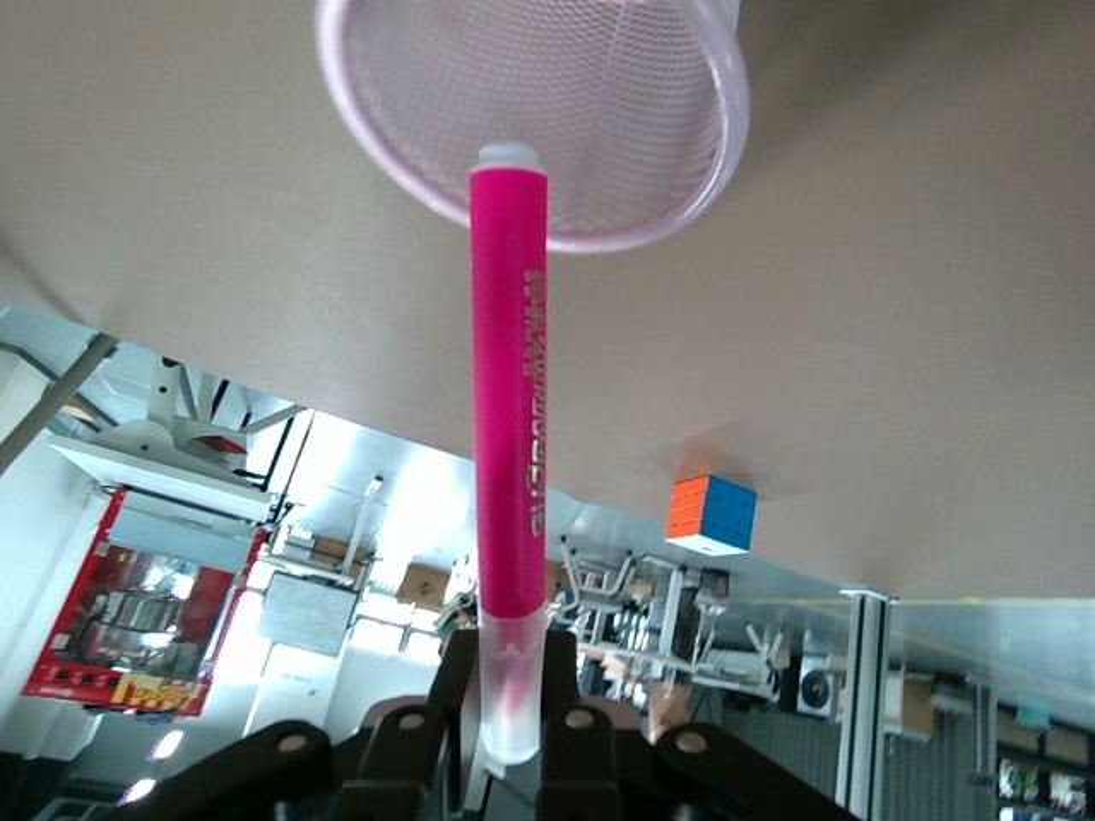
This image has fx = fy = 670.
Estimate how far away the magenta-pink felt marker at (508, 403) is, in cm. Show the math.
Actual span ≈ 13.0 cm
Edges: (508, 147), (508, 763)
Span in pixels = 763 - 147 = 616 px
Distance = focal length × actual span / span in pixels = 670 × 13.0 / 616 = 14.1 cm
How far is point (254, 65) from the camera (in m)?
0.272
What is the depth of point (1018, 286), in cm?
29.8
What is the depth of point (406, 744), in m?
0.110
